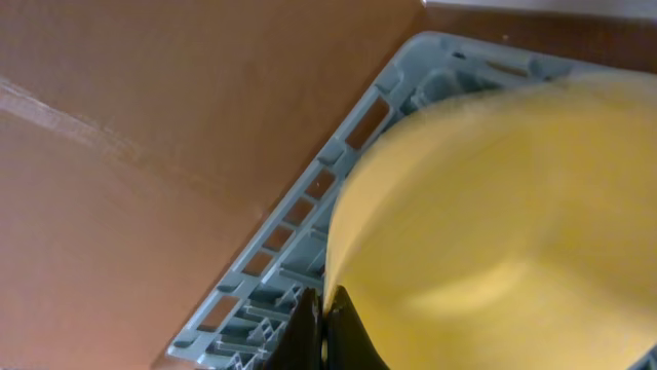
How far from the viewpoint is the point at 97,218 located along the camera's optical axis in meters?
0.458

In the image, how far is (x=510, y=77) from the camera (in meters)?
0.260

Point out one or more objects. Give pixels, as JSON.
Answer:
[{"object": "small yellow bowl", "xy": [493, 226]}]

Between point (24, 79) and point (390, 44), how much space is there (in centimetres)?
46.8

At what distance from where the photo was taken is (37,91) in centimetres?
37.9

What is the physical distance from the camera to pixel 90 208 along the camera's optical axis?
44.9 centimetres

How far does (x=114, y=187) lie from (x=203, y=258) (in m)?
0.173

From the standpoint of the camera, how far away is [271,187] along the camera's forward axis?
533mm

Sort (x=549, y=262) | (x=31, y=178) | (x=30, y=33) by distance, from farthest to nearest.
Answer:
(x=31, y=178), (x=30, y=33), (x=549, y=262)

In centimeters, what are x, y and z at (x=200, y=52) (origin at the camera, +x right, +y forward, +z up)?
(-16.4, 42.1, 16.9)

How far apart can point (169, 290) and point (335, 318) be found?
0.558 metres

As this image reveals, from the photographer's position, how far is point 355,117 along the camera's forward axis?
0.348m

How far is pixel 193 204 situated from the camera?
0.499 m

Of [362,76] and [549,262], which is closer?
[549,262]

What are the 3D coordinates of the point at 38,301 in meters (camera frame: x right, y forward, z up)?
(-0.418, 0.474, -0.166)

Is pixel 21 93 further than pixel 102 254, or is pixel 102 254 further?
pixel 102 254

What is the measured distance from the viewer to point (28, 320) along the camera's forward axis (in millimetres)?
479

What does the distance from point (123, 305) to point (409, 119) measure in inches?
20.30
